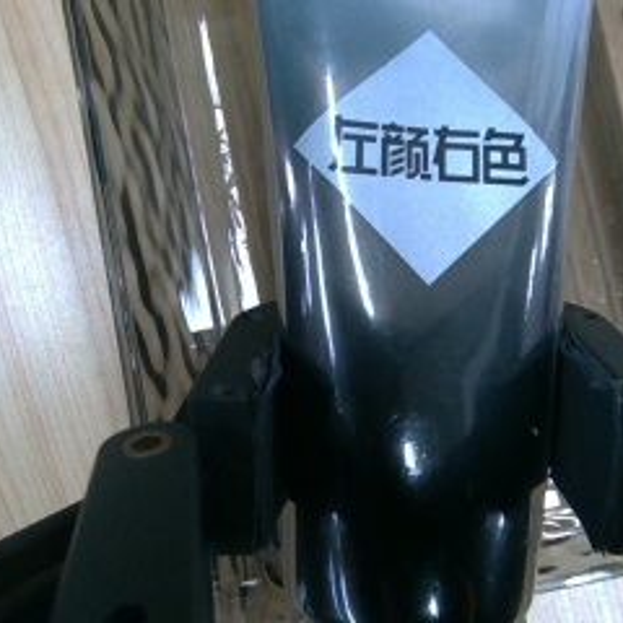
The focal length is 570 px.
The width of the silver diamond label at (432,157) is 1.0 in.
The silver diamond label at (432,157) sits 2.8 in from the camera.
